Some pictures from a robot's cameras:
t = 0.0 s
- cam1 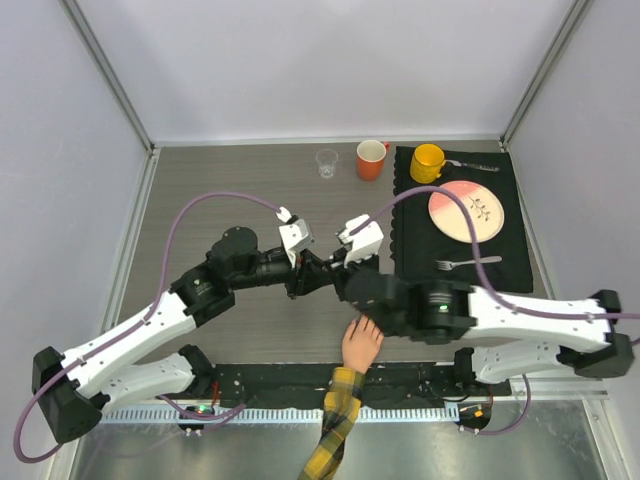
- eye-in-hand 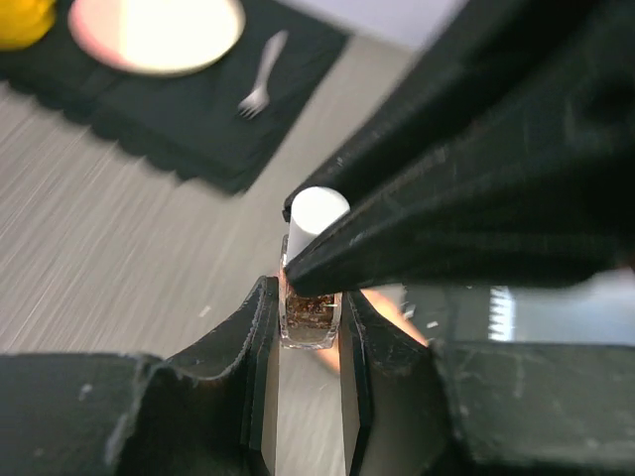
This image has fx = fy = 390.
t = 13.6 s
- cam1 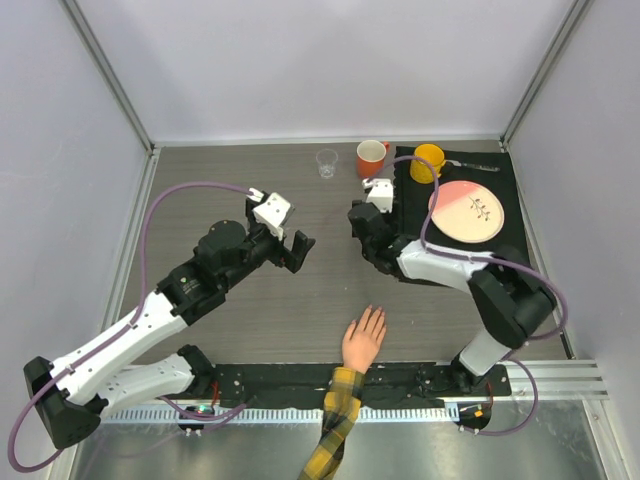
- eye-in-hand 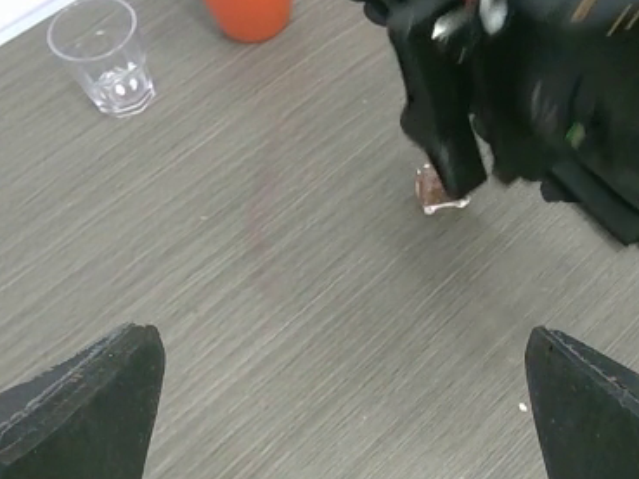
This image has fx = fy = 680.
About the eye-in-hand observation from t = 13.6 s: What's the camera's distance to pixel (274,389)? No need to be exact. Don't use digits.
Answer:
forty-two centimetres
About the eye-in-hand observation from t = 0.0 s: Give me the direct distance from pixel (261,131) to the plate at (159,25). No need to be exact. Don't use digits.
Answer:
twenty-two centimetres
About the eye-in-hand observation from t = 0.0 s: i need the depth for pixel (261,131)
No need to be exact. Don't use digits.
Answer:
forty-eight centimetres
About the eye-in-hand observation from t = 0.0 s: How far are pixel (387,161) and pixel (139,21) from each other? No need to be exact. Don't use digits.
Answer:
fifty-seven centimetres
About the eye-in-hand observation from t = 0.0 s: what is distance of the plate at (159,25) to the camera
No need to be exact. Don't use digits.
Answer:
fifty-three centimetres
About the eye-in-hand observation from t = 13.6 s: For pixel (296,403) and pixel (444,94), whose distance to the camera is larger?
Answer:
pixel (296,403)
